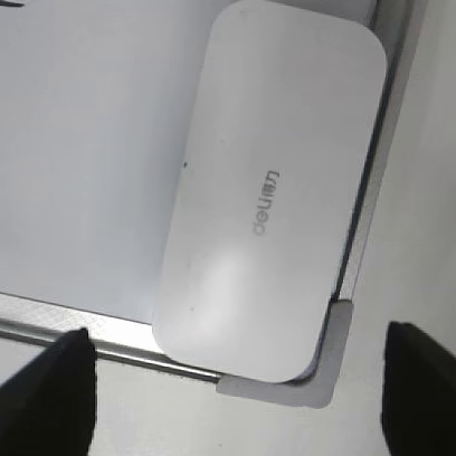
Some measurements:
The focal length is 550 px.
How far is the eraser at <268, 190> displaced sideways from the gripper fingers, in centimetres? Probably 1.3cm to the right.
